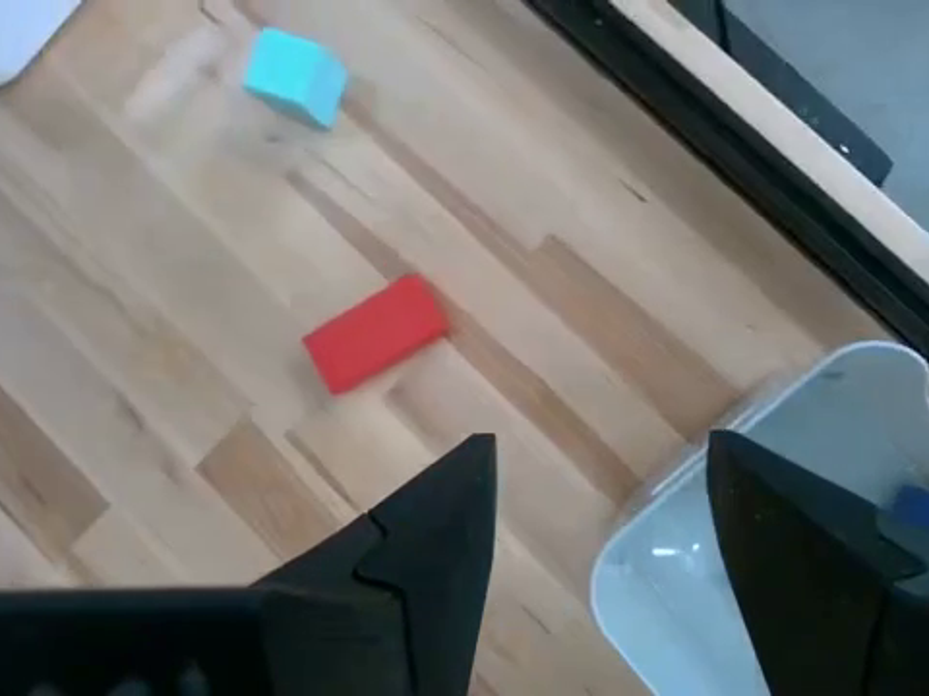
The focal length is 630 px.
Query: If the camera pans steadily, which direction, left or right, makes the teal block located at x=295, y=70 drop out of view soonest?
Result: right
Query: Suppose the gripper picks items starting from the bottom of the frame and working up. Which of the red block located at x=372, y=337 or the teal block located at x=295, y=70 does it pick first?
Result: the red block
